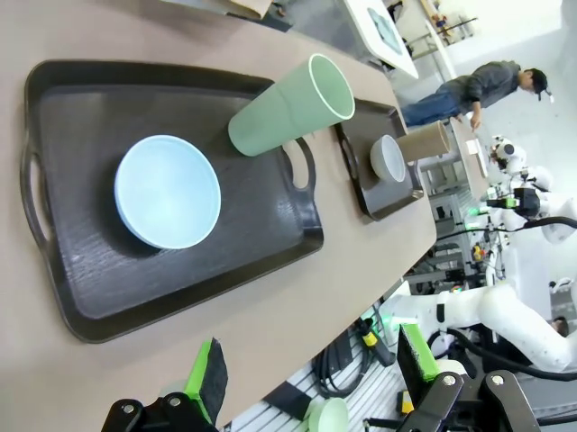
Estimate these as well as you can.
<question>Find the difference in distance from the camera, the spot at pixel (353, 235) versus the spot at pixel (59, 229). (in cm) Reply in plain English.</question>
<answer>By about 45.0 cm.</answer>
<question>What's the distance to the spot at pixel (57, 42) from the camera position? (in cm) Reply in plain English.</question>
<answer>That's 27.5 cm.</answer>
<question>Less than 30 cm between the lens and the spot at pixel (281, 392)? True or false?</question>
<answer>False.</answer>
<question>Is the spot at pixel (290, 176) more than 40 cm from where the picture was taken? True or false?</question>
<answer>True.</answer>
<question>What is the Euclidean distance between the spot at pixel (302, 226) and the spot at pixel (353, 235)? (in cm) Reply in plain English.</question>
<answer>Just about 18.9 cm.</answer>
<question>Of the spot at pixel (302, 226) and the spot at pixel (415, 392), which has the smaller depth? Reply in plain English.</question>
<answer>The spot at pixel (415, 392), I think.</answer>
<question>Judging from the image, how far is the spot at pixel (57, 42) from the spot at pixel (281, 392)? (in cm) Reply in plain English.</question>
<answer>Approximately 74.0 cm.</answer>
